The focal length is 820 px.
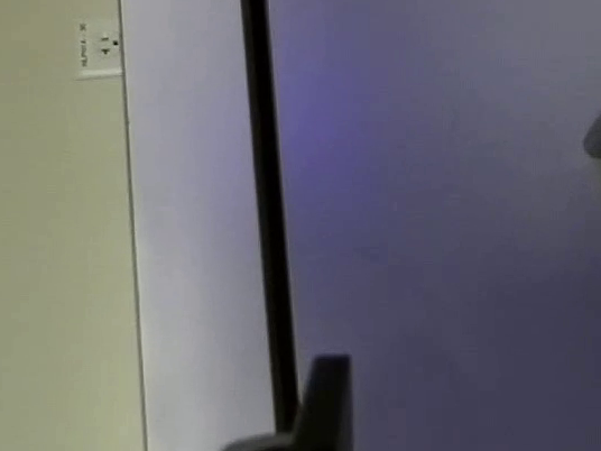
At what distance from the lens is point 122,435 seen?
85.3 centimetres

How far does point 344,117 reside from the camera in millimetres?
214

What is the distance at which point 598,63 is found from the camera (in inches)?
8.01

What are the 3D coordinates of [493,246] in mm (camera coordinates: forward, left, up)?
(199, -48, -5)

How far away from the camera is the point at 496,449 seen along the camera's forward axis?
18.6cm

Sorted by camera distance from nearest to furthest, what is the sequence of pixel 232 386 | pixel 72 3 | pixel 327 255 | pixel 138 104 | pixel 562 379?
pixel 562 379 → pixel 327 255 → pixel 232 386 → pixel 138 104 → pixel 72 3

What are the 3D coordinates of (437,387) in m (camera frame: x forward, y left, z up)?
(0.193, -0.033, -0.039)

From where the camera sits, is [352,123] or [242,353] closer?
[352,123]

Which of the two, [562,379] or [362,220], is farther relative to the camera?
[362,220]

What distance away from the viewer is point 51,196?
3.019 feet

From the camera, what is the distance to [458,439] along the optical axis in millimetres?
189

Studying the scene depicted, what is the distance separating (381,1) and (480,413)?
109mm

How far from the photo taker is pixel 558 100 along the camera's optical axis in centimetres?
20.4

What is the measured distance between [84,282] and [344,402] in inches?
31.16

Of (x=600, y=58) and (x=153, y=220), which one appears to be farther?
(x=153, y=220)

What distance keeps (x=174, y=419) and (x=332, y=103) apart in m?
0.102

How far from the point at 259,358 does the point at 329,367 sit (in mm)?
96

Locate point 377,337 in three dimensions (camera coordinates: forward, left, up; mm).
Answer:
(199, -19, -27)

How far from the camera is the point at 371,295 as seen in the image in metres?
0.202

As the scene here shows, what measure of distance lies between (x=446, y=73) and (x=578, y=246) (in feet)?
0.185

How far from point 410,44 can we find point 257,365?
0.100 metres

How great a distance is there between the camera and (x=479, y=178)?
20.4 cm

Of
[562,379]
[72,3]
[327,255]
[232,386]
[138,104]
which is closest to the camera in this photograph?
[562,379]
